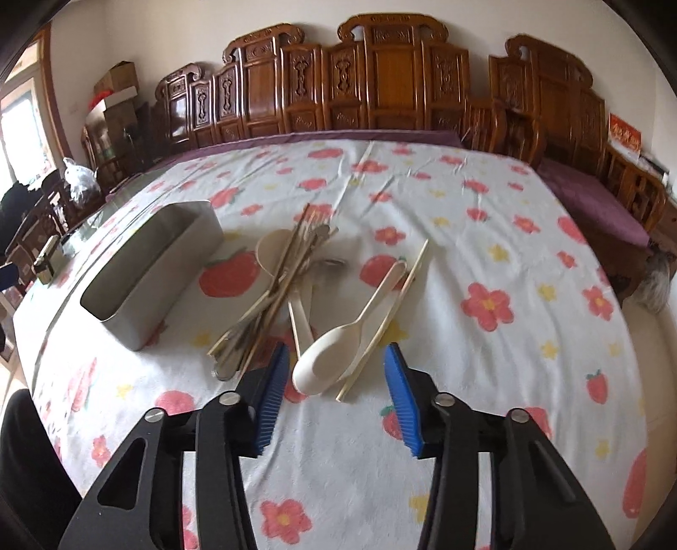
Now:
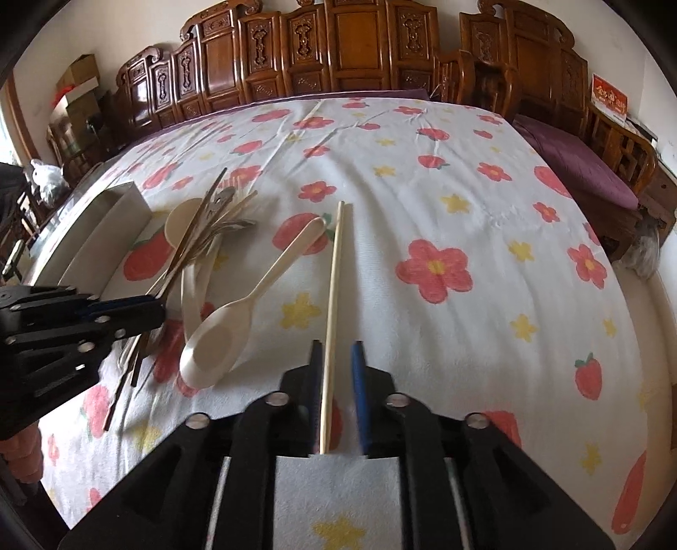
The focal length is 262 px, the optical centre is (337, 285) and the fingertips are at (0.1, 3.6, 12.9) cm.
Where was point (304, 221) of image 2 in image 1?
[385, 262]
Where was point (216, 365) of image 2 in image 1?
[331, 376]
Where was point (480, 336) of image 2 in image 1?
[520, 356]
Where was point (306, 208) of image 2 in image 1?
[383, 250]
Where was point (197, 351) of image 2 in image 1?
[316, 364]
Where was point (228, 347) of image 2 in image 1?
[343, 361]
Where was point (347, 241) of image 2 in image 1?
[423, 281]
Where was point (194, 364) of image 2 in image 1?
[312, 374]
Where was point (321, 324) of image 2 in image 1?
[410, 346]
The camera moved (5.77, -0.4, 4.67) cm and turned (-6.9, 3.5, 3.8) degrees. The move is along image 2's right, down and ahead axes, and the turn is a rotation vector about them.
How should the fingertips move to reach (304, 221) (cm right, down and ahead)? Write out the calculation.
Match in image 1: (385, 262)
Lens distortion: small
With the camera's turn undone = (385, 262) rotated by (6.9, -3.5, -3.8) degrees = (367, 227)
Disparity in x = 367 - 304 = 63 px
Pixels from centre = 367 - 337 = 30 px
Depth = (focal length * move right - pixels from centre * move ahead) / disparity = (262 * 5.77 - 30 * 4.67) / 63 = (1511.74 - 140.1) / 63 = 1371.64 / 63 = 21.8 cm
Right of the camera = (x - centre x) * depth / focal length = (304 - 337) * 21.8 / 262 = -2.7 cm
Down from the camera = (y - centre y) * depth / focal length = (221 - 285) * 21.8 / 262 = -5.3 cm
Offset = (right, down, depth) - fingertips = (-2.7, -5.3, 21.8) - (0.1, 3.6, 12.9) = (-2.8, -8.9, 8.9) cm
Would closing now pinch that exact spot? no
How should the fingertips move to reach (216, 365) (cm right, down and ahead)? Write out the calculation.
Match in image 1: (331, 376)
Lens distortion: too large to triangulate
Depth by eye ≈ 13.5 cm
Right of the camera ≈ -7.0 cm
Down from the camera ≈ 4.6 cm
Offset = (right, down, depth) - fingertips = (-7.0, 4.6, 13.5) - (0.1, 3.6, 12.9) = (-7.1, 1.0, 0.6) cm
Would closing now pinch that exact spot? no
